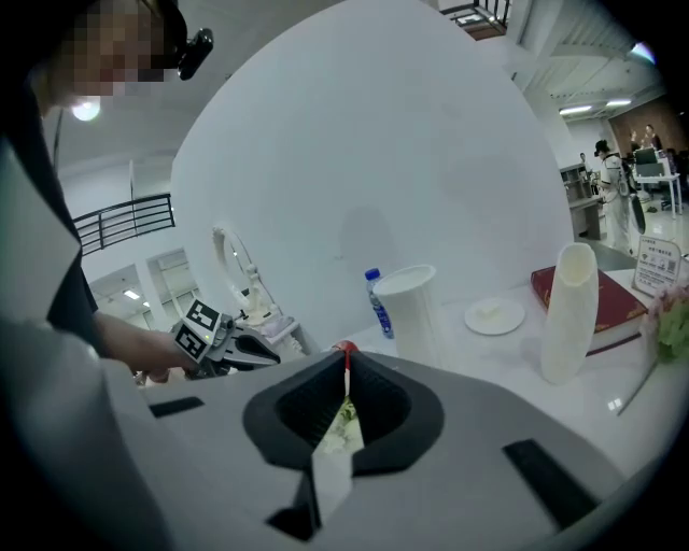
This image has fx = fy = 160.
Q1. Is it more than 80 centimeters from the camera to pixel (453, 249)? Format: JSON
A1. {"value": false}

Q2. Report the point-to-point distance between pixel (371, 174) and pixel (252, 287). Give it in centimeters. Format: JSON
A2. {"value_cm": 99.6}

Q3. Depth to pixel (381, 363), please. Give it in centimeters. Format: JSON
A3. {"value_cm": 8.7}

